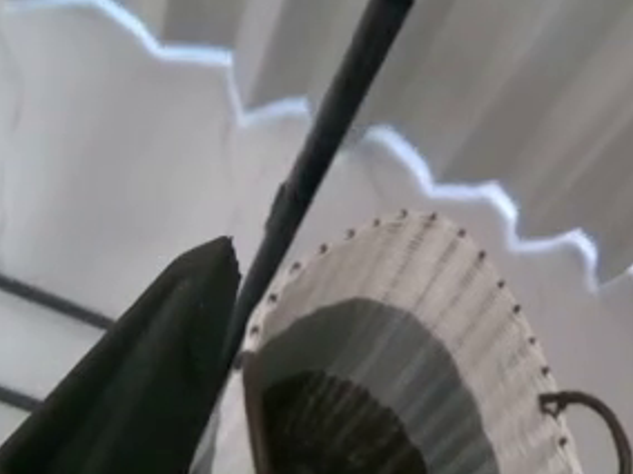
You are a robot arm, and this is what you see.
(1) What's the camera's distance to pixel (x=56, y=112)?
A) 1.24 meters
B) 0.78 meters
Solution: A) 1.24 meters
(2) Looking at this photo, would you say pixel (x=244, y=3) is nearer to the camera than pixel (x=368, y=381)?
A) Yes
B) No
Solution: B) No
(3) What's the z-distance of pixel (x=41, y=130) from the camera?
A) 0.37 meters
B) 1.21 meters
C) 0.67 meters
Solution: B) 1.21 meters
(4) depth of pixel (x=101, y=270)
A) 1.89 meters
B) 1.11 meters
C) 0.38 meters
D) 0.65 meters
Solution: B) 1.11 meters
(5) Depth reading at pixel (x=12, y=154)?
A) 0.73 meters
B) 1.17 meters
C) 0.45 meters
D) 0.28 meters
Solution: B) 1.17 meters
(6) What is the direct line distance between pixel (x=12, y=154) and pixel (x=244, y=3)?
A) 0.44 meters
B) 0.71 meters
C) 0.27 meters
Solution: A) 0.44 meters
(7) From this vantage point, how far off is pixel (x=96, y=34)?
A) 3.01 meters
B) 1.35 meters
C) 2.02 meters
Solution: B) 1.35 meters
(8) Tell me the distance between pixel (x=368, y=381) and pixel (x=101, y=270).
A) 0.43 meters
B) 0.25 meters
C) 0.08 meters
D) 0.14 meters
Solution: A) 0.43 meters
